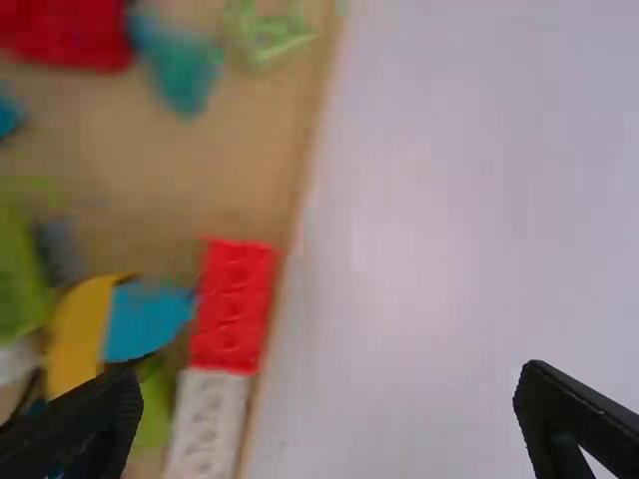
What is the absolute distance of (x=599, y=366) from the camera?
0.233 metres

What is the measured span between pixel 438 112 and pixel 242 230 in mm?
124

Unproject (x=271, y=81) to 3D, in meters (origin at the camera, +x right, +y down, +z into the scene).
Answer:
(-0.029, -0.083, 0.198)

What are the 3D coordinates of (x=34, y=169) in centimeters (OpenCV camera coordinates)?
(-14.4, -3.6, 18.9)

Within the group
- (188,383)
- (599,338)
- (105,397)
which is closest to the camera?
(105,397)

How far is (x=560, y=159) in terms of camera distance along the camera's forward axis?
22.3cm

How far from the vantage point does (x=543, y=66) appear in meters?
0.219

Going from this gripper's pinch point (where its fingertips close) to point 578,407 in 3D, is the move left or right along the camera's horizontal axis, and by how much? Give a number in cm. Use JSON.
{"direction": "right", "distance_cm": 4.6}

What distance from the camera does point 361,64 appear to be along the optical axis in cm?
20.7

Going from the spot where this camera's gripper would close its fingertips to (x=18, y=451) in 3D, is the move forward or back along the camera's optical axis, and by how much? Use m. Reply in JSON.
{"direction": "back", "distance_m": 0.036}

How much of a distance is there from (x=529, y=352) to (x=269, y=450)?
0.159 meters

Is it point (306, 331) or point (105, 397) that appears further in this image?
point (306, 331)

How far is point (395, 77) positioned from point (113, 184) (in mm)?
157

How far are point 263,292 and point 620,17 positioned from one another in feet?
0.838

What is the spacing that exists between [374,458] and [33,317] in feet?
0.600

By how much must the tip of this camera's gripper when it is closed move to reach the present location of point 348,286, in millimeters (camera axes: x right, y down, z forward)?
(11, -11, 118)

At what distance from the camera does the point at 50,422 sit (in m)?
0.066

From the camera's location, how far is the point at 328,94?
204 millimetres

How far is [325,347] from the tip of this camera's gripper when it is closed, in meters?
0.121

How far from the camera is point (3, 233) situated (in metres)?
0.150

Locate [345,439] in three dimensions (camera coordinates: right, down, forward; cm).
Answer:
(1.0, 11.0, 21.7)

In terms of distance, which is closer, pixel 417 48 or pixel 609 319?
pixel 417 48

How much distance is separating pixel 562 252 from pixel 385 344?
0.117 meters

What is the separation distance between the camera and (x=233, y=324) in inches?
7.51

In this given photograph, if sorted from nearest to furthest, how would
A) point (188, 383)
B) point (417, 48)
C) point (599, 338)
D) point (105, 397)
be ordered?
point (105, 397)
point (188, 383)
point (417, 48)
point (599, 338)

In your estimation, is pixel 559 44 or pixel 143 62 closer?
pixel 143 62

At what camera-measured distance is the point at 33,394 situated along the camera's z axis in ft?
0.623
